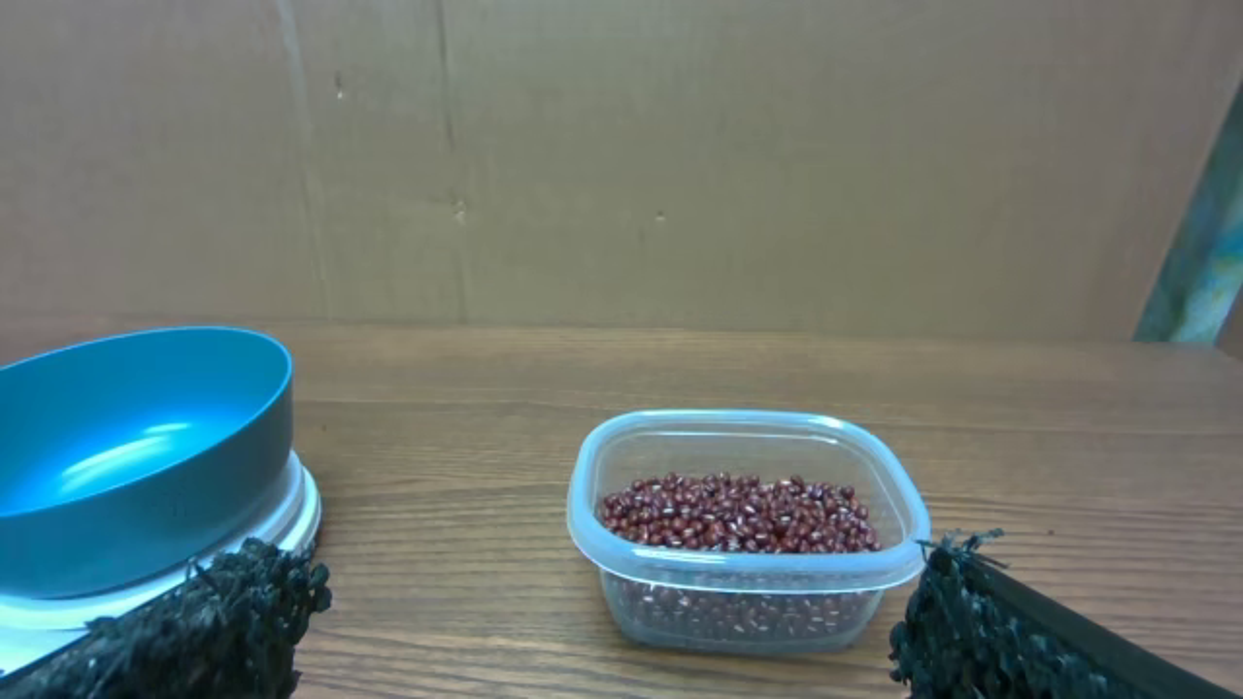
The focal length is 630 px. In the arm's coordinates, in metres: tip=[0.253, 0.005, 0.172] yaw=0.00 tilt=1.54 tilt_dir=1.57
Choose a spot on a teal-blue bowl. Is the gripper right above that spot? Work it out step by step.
Teal-blue bowl: pixel (144, 414)
Where the gripper would land: below the picture
Offset right in the picture ≈ -0.281 m
Offset up in the picture ≈ 0.244 m
Picture right, in the arm's axes = (cos(yaw), sin(yaw)) = (cos(0.00), sin(0.00)) = (1.000, 0.000)
Picture up, in the arm's axes = (-sin(yaw), cos(yaw)) = (0.000, 1.000)
Move = offset right * picture right + offset up * picture up = -0.281 * (1.000, 0.000) + 0.244 * (0.000, 1.000) = (-0.281, 0.244) m
Goal = tip + move = (0.253, 0.005) + (-0.281, 0.244) = (-0.028, 0.249) m
Length of the move = sqrt((-0.281)^2 + 0.244^2) = 0.372 m
Lined up (within 0.02 m)? 0.372 >= 0.02, so no
